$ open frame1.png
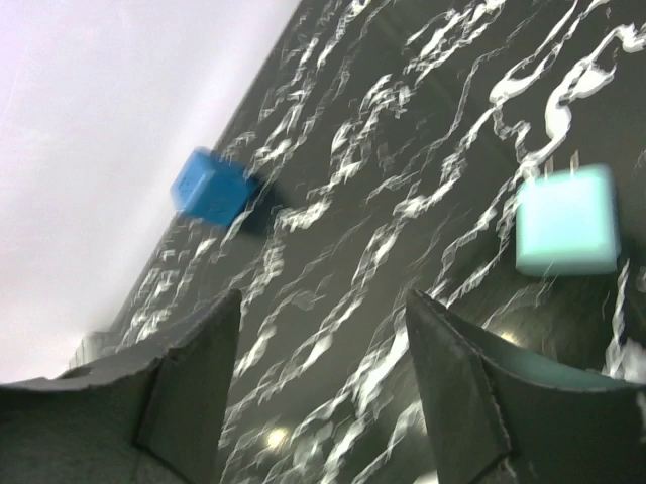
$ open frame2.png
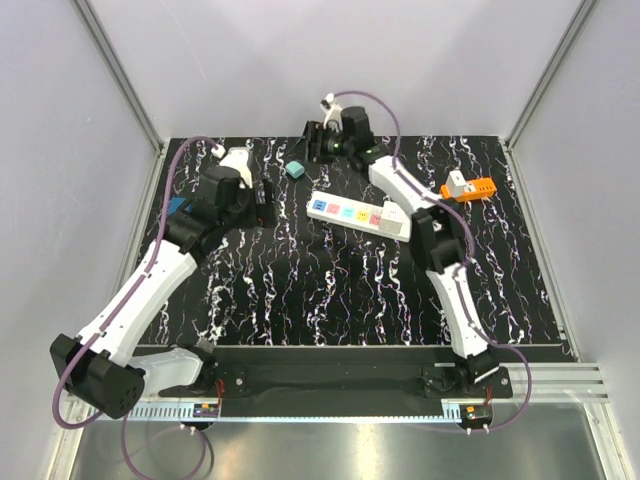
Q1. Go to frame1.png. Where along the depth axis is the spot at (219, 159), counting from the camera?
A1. The spot at (219, 159) appears at a camera distance of 44.6 cm.

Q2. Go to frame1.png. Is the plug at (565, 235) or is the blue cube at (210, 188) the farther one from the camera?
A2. Of the plug at (565, 235) and the blue cube at (210, 188), the one with the larger depth is the blue cube.

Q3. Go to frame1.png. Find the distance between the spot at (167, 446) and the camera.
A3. From where the picture was taken, the spot at (167, 446) is about 8.0 cm away.

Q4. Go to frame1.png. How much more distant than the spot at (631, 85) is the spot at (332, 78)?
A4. Along the optical axis, the spot at (332, 78) is offset behind the spot at (631, 85) by 18.8 cm.

